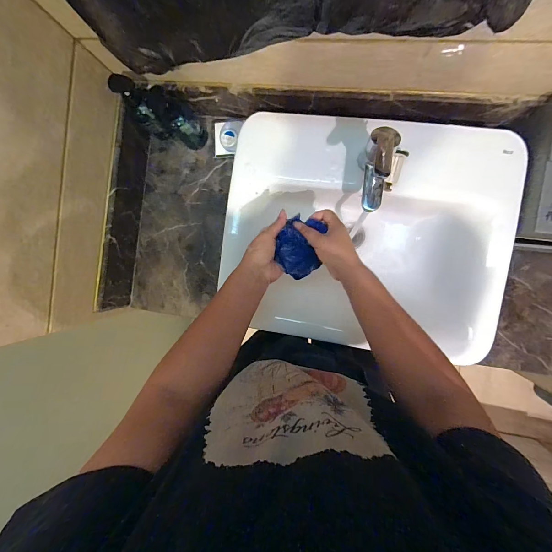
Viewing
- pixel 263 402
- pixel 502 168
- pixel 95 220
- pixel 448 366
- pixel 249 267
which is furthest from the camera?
pixel 95 220

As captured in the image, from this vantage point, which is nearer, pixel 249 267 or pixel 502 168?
pixel 249 267

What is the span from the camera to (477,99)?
482mm

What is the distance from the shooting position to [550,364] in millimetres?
569

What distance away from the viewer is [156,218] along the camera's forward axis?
0.680 metres

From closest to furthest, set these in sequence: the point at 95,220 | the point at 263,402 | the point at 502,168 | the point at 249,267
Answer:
the point at 263,402
the point at 249,267
the point at 502,168
the point at 95,220

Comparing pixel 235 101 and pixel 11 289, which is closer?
pixel 11 289

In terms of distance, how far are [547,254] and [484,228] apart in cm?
17.9

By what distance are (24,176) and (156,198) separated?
26.9 centimetres

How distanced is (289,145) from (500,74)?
1.158ft

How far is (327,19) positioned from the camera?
30.1 cm

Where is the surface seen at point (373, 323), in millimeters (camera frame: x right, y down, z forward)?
(138, 68, 385)

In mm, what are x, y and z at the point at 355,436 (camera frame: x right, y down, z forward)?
(69, 138, 233)

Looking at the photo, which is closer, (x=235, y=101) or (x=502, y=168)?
(x=502, y=168)

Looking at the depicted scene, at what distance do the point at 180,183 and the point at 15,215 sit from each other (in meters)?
0.325

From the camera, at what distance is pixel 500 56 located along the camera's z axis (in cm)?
40.1

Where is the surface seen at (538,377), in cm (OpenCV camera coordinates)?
(68.8, 26.6, 71.1)

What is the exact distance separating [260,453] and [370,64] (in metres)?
0.556

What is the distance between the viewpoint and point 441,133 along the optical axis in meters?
0.531

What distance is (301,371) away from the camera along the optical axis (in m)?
0.338

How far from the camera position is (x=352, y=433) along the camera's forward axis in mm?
236

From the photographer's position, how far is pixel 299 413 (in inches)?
10.01

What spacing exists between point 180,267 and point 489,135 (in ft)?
2.263
